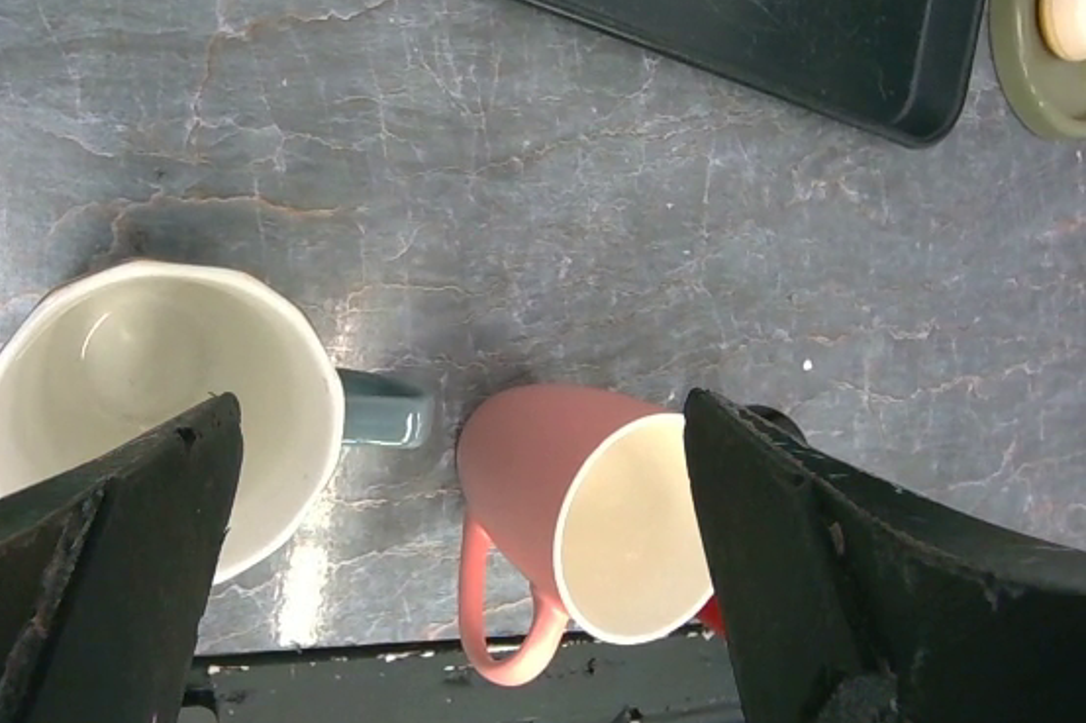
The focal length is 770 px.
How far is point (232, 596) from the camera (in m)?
0.307
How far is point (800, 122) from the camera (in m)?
0.413
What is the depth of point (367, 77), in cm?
30.7
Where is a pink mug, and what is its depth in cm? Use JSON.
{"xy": [573, 479], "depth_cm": 24.9}
